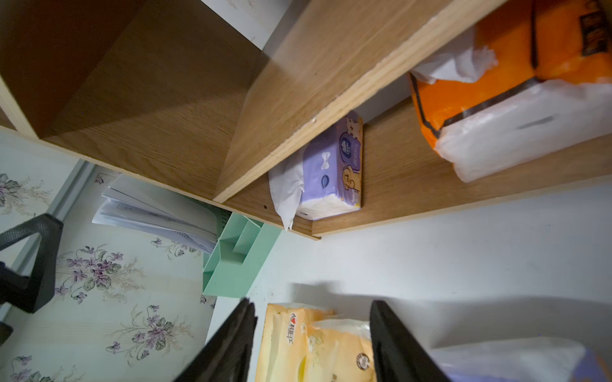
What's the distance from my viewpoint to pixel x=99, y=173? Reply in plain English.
From the lens, pixel x=99, y=173 is about 0.55 m away.

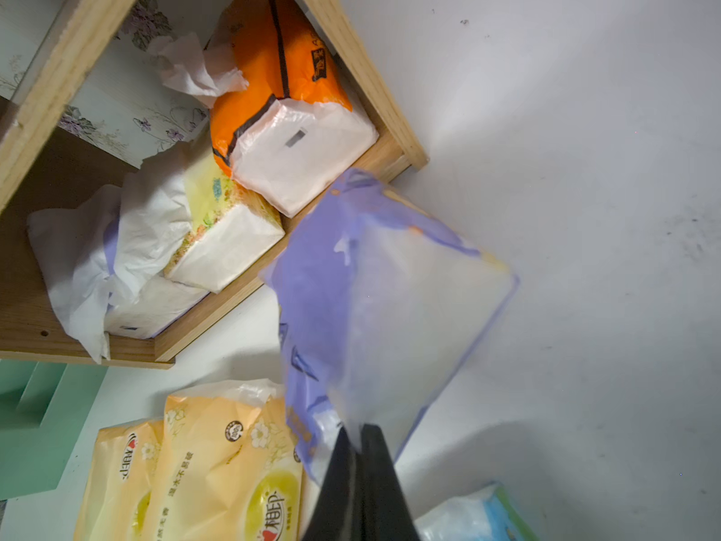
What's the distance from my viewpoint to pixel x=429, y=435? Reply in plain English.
From the lens, pixel x=429, y=435 is about 0.17 m away.

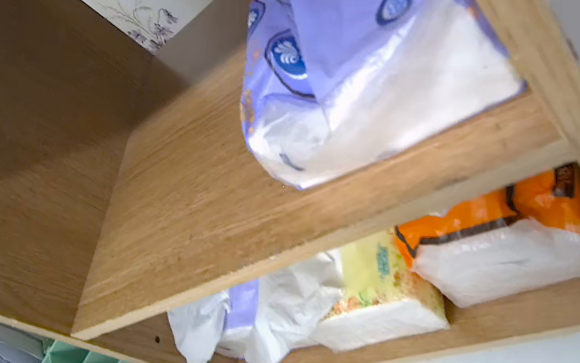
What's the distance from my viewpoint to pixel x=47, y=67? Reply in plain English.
From the lens, pixel x=47, y=67 is about 0.35 m away.

